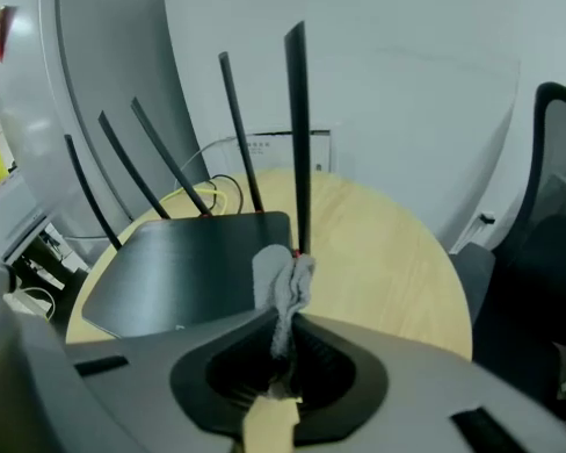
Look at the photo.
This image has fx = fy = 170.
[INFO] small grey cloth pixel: column 283, row 281
